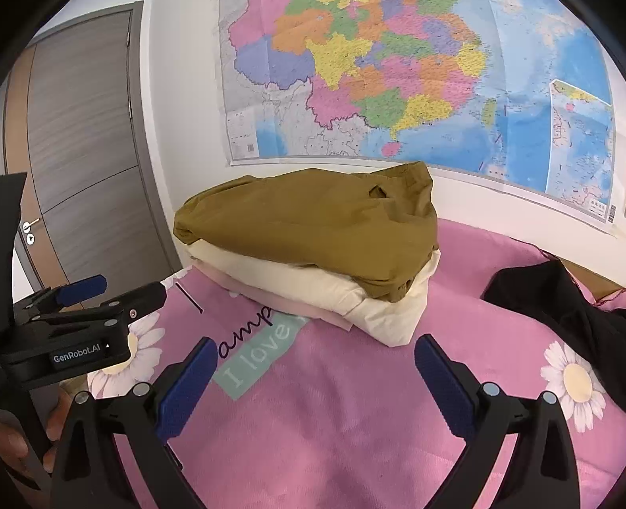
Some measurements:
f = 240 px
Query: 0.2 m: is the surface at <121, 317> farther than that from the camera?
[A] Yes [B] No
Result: B
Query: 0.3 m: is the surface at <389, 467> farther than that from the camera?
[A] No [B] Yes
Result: A
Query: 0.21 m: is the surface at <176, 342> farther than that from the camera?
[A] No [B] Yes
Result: B
